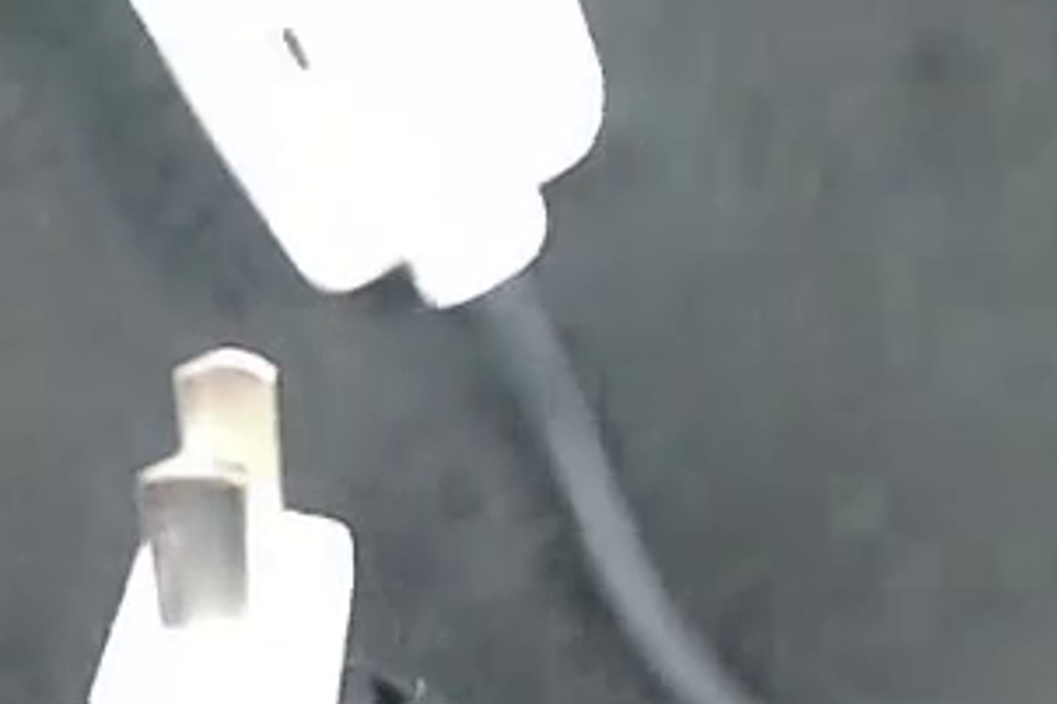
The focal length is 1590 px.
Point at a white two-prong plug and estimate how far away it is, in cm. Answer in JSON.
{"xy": [215, 698], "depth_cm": 11.2}
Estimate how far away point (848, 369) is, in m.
0.16
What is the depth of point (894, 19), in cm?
14.6
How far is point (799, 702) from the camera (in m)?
0.18
